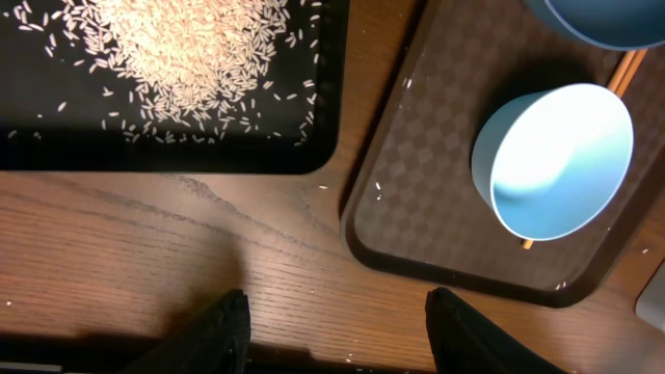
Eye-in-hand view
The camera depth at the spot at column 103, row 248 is 24.7 cm.
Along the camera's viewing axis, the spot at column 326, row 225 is 27.8 cm out.
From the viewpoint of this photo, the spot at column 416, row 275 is 30.1 cm away.
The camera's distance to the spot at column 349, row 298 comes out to 30.8 cm.
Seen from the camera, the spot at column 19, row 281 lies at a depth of 24.2 cm.
